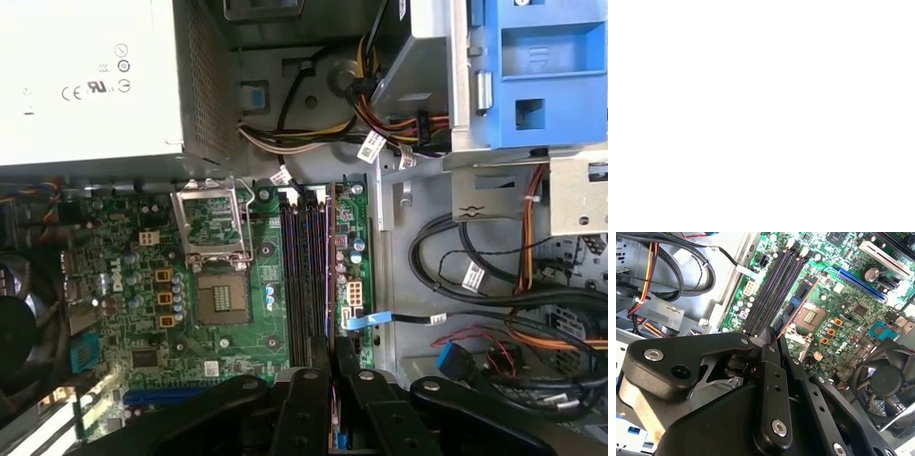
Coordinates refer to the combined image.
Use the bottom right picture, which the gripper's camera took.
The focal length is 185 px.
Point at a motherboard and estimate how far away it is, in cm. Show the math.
Position in the image: (835, 292)
Edge pixels: (754, 254), (897, 319)
Size in pixels = √((897 - 754)² + (319 - 254)²) = 157 px
Actual size ≈ 23.6 cm
Distance from the camera = focal length × actual size / size in pixels = 185 × 23.6 / 157 = 27.8 cm
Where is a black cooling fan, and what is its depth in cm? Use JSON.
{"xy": [884, 381], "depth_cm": 23.9}
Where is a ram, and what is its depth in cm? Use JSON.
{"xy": [796, 301], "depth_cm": 14.6}
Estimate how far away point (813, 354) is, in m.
0.327
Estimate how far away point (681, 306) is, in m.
0.289
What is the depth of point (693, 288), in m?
0.279
